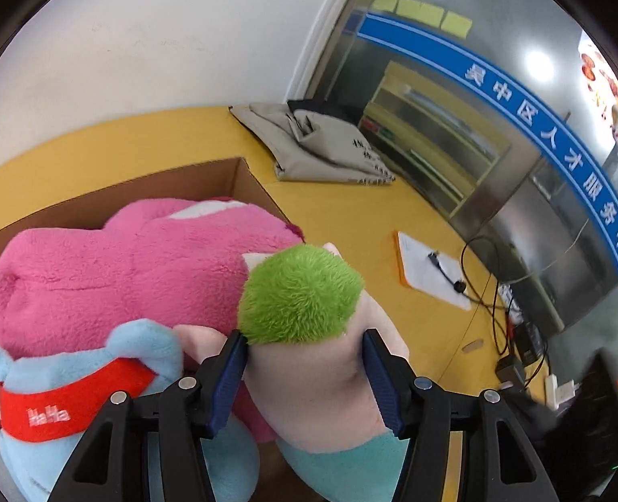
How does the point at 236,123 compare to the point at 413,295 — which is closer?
the point at 413,295

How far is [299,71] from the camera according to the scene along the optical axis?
658 mm

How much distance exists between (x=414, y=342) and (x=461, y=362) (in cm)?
10.5

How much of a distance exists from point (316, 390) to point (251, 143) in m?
0.501

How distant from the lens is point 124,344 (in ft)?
0.245

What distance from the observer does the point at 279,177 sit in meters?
0.415

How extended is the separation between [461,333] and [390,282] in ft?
0.524

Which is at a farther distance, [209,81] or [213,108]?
[213,108]

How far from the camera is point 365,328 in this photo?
105 mm

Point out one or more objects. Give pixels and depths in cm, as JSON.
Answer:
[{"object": "cardboard box", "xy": [209, 181], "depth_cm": 23.5}, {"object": "green-haired doll", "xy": [305, 338], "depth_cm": 9.1}]

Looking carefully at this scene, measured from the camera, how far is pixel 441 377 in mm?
268

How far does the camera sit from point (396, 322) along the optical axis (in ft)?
0.995

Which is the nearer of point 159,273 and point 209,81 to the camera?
point 159,273

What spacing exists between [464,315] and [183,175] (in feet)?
1.547

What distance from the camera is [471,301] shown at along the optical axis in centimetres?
41.0

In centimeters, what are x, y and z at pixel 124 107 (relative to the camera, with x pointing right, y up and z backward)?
(-44.6, 36.8, -40.7)

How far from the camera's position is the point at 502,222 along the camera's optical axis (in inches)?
19.99

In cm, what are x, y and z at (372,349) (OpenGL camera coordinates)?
(2.6, -3.9, -9.2)
